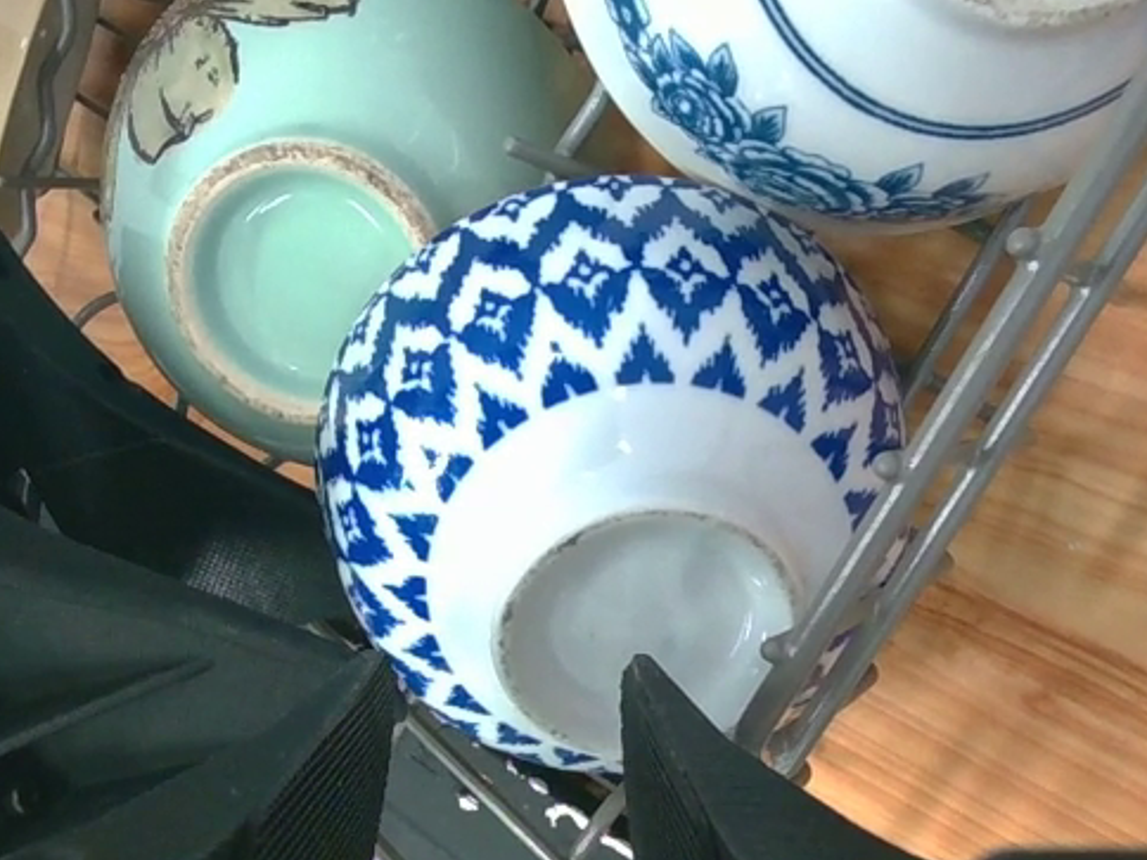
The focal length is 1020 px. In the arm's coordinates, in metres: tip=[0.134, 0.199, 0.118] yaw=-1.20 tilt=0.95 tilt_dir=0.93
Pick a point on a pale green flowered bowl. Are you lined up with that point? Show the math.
Pale green flowered bowl: at (328, 95)
Spot straight below the gripper: (531, 666)
Gap right in the image ~ -0.053 m
Gap up in the image ~ 0.095 m
Image right, in the arm's axes = (cos(yaw), sin(yaw)) = (cos(-1.20), sin(-1.20)) = (0.362, -0.932)
Image up, in the arm's axes = (-sin(yaw), cos(yaw)) = (0.932, 0.362)
Move = gap right * image right + gap up * image up = -0.053 * (0.362, -0.932) + 0.095 * (0.932, 0.362) = (0.069, 0.084) m
New position = tip + move = (0.134, 0.199) + (0.069, 0.084) = (0.203, 0.283) m
Length of the move = sqrt(0.069**2 + 0.084**2) = 0.109 m
Lined up (within 0.02 m)? 0.109 >= 0.02, so no
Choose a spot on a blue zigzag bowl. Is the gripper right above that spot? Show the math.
Blue zigzag bowl: at (614, 415)
Spot straight below the gripper: (531, 666)
Gap right in the image ~ 0.010 m
Gap up in the image ~ 0.038 m
Image right, in the arm's axes = (cos(yaw), sin(yaw)) = (cos(-1.20), sin(-1.20)) = (0.362, -0.932)
Image up, in the arm's axes = (-sin(yaw), cos(yaw)) = (0.932, 0.362)
Move = gap right * image right + gap up * image up = 0.010 * (0.362, -0.932) + 0.038 * (0.932, 0.362) = (0.039, 0.004) m
New position = tip + move = (0.134, 0.199) + (0.039, 0.004) = (0.173, 0.203) m
Length of the move = sqrt(0.039**2 + 0.004**2) = 0.039 m
Lined up (within 0.02 m)? 0.039 >= 0.02, so no
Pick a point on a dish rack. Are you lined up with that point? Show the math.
Dish rack: at (1053, 254)
Spot straight below the gripper: (531, 666)
Gap right in the image ~ 0.068 m
Gap up in the image ~ 0.055 m
Image right, in the arm's axes = (cos(yaw), sin(yaw)) = (cos(-1.20), sin(-1.20)) = (0.362, -0.932)
Image up, in the arm's axes = (-sin(yaw), cos(yaw)) = (0.932, 0.362)
Move = gap right * image right + gap up * image up = 0.068 * (0.362, -0.932) + 0.055 * (0.932, 0.362) = (0.076, -0.043) m
New position = tip + move = (0.134, 0.199) + (0.076, -0.043) = (0.210, 0.156) m
Length of the move = sqrt(0.076**2 + (-0.043)**2) = 0.087 m
Lined up (within 0.02 m)? 0.087 >= 0.02, so no
